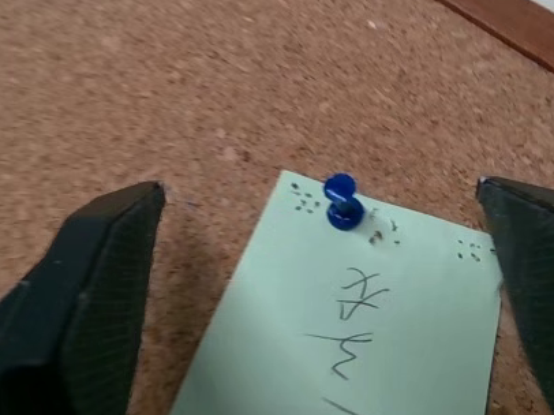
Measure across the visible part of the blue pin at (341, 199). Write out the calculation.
True size ≈ 1.2 cm
Opposite edges: (333, 174), (350, 228)
Apparent size = √((350 − 333)² + (228 − 174)²) = 57 px
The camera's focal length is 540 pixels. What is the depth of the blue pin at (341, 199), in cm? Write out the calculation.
Depth = focal length × true size / apparent size = 540 × 1.2 / 57 = 11.4 cm
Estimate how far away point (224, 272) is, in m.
0.110
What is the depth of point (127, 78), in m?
0.143
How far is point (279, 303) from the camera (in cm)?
10.5
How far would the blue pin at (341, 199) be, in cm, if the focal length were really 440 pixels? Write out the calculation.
Depth = focal length × true size / apparent size = 440 × 1.2 / 57 = 9.3 cm
